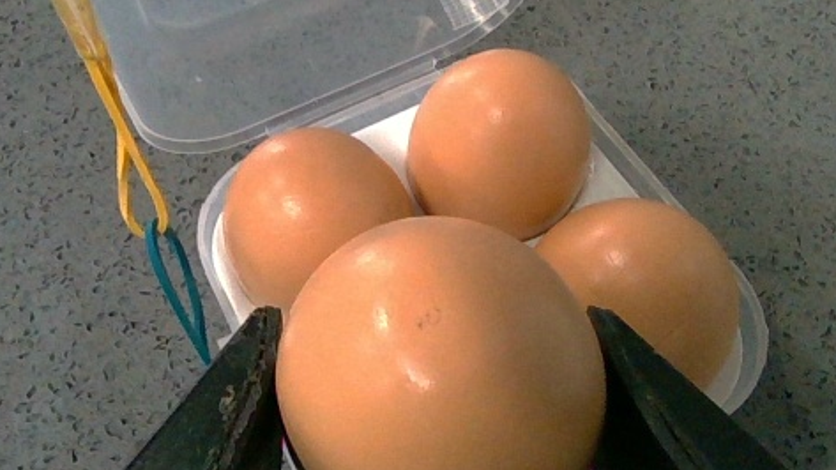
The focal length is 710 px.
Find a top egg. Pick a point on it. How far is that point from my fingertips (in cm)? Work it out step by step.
Where the fingertips would meet: at (415, 334), depth ≈ 10.0 cm
Top egg: at (497, 154), depth ≈ 14.9 cm
Forward = object depth - fingertip depth = 14.9 - 10.0 = 4.9 cm
Right of the fingertips ≈ 2.1 cm
Down from the fingertips ≈ -2.7 cm
Straight-line distance = √(forward² + right² + down²) = √(4.9² + 2.1² + (-2.7)²) = 6.0 cm
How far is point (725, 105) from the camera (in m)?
0.219
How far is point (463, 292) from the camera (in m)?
0.079
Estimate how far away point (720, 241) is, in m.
0.194
